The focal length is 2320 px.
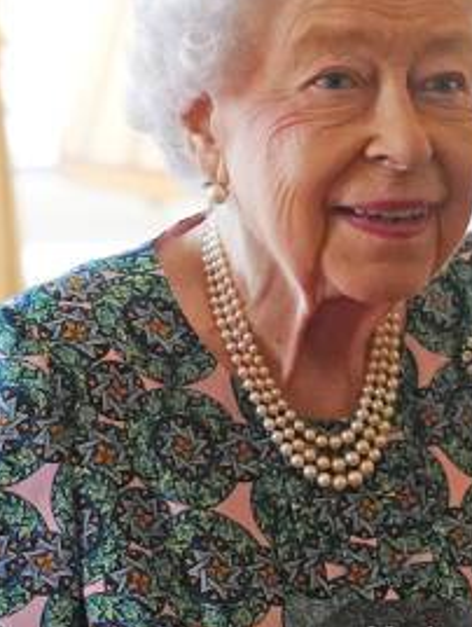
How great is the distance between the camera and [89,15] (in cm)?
483

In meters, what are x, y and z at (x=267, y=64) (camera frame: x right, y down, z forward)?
(0.02, -0.15, 1.43)

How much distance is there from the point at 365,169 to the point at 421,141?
41 millimetres

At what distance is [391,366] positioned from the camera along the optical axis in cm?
149

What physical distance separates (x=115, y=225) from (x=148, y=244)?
372 cm

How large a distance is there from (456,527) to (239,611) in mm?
157

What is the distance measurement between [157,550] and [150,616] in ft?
0.14

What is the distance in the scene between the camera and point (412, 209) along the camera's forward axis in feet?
4.64

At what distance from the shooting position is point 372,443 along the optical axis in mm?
1445

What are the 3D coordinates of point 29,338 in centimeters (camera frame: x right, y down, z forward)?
(-12, 1, 138)

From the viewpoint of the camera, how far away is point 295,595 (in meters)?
1.38

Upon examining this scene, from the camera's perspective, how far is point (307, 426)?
143cm

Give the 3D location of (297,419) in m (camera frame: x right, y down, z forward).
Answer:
(0.04, 0.07, 1.43)

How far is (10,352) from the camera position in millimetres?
1373

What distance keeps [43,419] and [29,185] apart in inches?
149

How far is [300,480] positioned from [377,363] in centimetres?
11

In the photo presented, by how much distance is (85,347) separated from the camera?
54.9 inches

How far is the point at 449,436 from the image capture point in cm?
147
